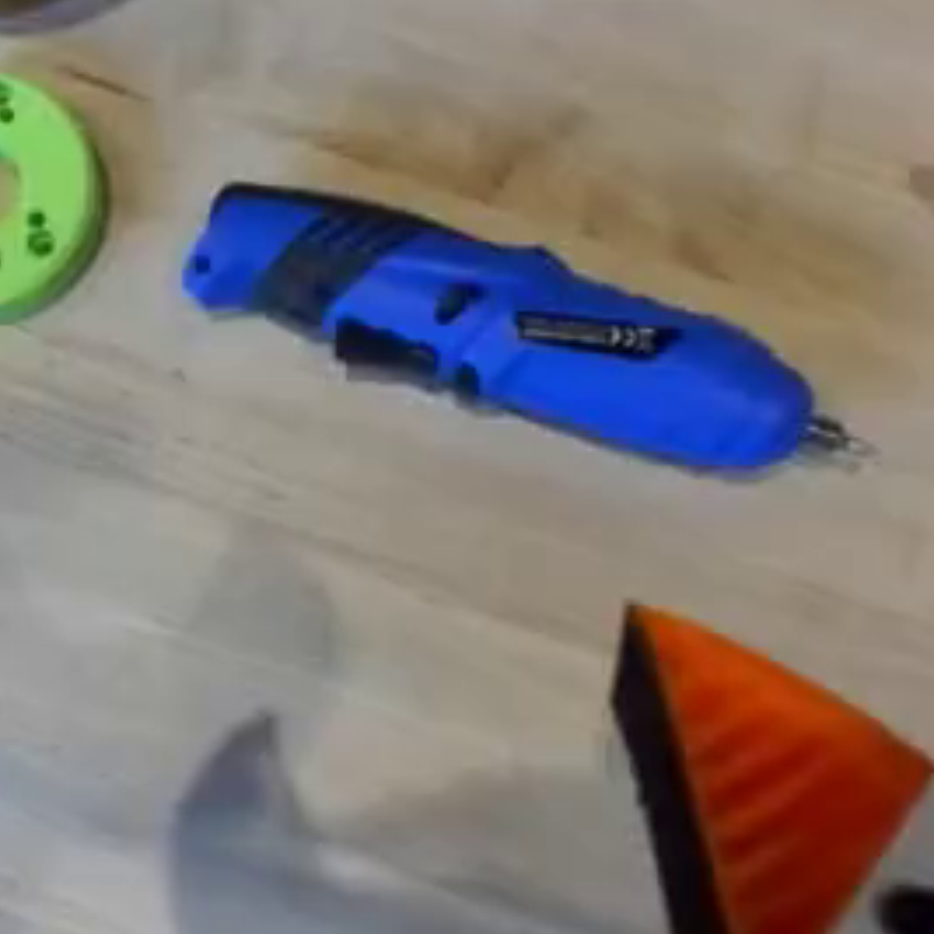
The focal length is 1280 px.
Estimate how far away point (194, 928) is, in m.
0.417
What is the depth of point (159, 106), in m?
0.461
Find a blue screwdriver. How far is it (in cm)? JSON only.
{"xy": [463, 313], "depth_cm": 40.4}
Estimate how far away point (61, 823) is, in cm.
42.4
